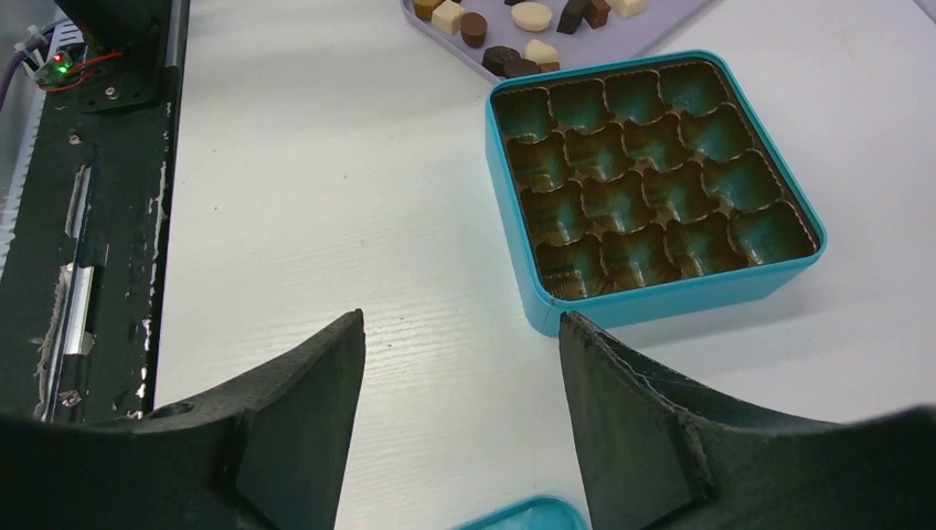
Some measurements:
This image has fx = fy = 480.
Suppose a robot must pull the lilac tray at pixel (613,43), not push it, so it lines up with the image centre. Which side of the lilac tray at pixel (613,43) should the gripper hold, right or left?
left
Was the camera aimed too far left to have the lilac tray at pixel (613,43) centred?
yes
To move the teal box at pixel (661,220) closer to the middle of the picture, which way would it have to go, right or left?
left
